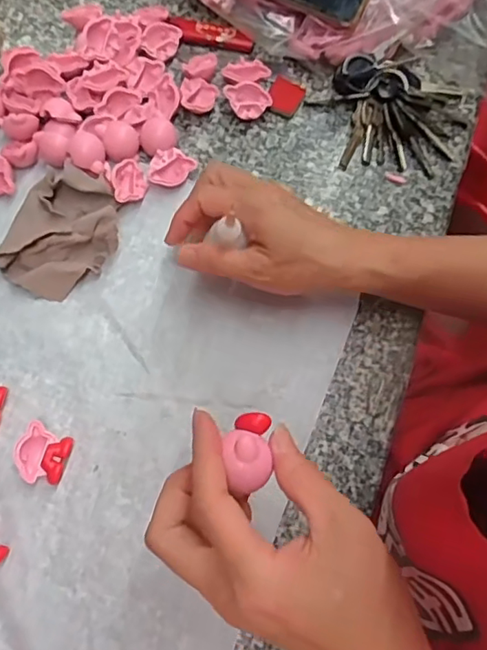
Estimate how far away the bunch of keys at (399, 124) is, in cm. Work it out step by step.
Edge pixels: (335, 94), (462, 94)
Physical span: about 10.1 cm
Apparent span = 462 - 335 = 127 px
Focal length: about 550 px
Distance from the camera = focal length * physical span / apparent span = 550 * 10.1 / 127 = 43.7 cm
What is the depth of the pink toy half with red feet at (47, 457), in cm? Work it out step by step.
Edge pixels: (50, 432), (27, 483)
Physical span: about 3.7 cm
Apparent span = sqrt((50 - 27)^2 + (483 - 432)^2) = 56 px
Distance from the camera = focal length * physical span / apparent span = 550 * 3.7 / 56 = 36.3 cm
